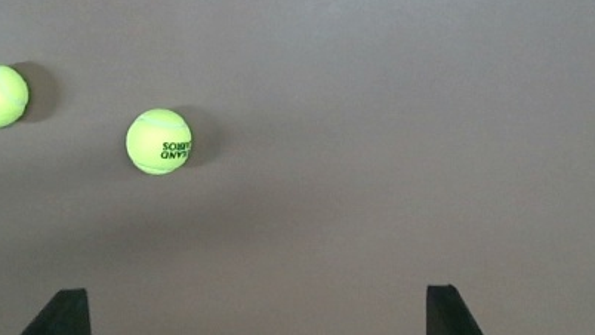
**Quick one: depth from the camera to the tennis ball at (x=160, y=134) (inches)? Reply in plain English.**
The range from the camera to the tennis ball at (x=160, y=134) is 23.2in.

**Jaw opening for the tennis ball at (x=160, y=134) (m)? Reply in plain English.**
The real-world width of the tennis ball at (x=160, y=134) is close to 0.067m.

